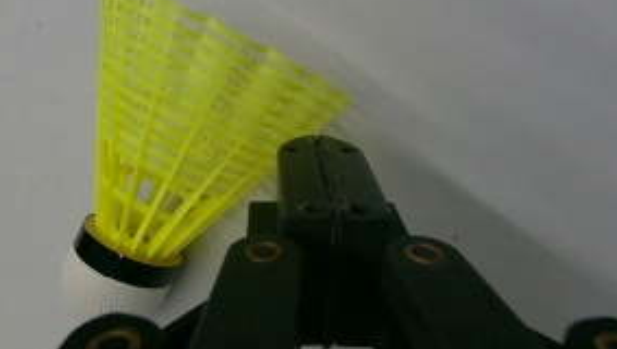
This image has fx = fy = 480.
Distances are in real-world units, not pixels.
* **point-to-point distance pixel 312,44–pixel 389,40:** 2.2 cm
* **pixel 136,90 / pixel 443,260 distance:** 6.4 cm
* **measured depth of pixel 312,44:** 14.1 cm
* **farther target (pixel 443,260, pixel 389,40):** Pixel 389,40
